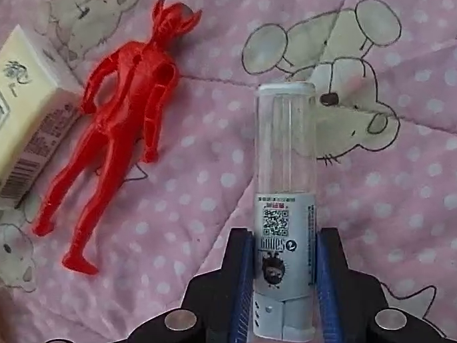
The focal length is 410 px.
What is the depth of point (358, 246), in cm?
12.9
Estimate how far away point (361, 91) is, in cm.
13.7
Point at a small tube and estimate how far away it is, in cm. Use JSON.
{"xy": [286, 151], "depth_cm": 12.8}
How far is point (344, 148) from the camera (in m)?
0.136
